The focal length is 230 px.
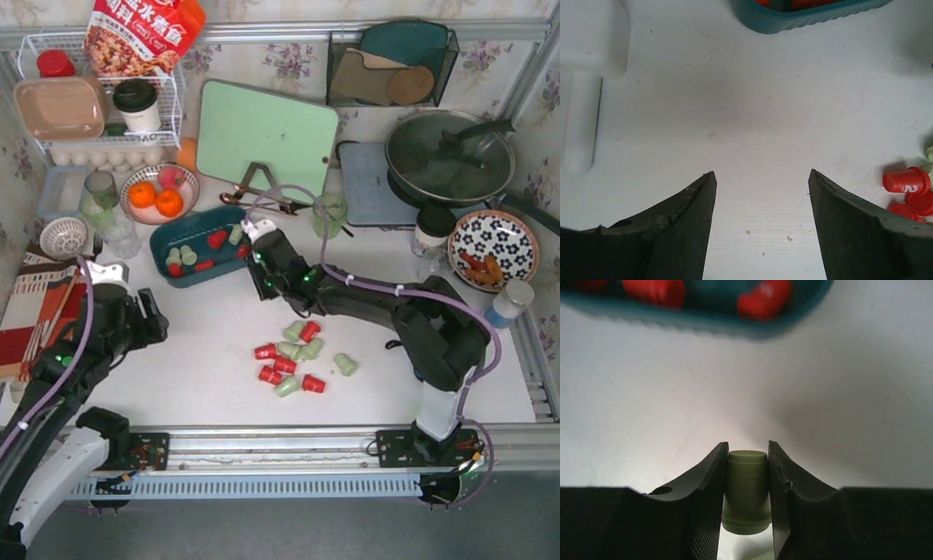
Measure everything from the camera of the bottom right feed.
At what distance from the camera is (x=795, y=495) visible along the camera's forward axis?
0.064 metres

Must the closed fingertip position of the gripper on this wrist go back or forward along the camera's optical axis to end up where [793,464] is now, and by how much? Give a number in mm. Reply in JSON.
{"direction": "back", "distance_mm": 45}

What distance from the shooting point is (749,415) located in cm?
21.0

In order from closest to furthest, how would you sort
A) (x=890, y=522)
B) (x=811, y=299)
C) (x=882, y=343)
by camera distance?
(x=890, y=522) < (x=811, y=299) < (x=882, y=343)

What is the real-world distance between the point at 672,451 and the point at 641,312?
0.119m

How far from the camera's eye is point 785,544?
0.224 ft

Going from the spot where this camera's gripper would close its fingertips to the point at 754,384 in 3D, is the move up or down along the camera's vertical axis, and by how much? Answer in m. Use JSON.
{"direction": "up", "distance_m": 0.052}

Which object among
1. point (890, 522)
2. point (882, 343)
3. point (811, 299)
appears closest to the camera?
point (890, 522)

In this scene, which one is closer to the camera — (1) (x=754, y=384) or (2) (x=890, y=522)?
(2) (x=890, y=522)

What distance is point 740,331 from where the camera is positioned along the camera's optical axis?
0.182 meters

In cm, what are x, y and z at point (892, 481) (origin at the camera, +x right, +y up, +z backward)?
(13.2, -5.5, -20.7)

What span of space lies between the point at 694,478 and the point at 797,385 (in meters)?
0.148

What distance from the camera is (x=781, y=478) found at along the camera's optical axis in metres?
0.087

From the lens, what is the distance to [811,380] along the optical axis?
208 mm

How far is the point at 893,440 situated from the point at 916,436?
0.021m

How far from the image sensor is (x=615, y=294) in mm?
209

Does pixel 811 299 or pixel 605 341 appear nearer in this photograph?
pixel 811 299

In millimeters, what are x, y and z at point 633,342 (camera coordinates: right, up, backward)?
(-108, 74, -213)

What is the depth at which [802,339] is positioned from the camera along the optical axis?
20.7 cm

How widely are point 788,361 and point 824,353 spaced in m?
0.033

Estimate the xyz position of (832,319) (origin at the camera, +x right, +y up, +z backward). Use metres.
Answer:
(0.076, 0.092, -0.206)

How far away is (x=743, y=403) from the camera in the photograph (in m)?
0.210

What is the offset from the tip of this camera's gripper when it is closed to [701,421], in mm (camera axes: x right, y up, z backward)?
(-37, 17, -64)

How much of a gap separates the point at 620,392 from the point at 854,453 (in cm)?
22.5

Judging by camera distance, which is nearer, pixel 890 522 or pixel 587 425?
pixel 890 522

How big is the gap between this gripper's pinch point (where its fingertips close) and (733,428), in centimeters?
6.4

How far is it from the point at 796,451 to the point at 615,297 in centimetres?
21.9
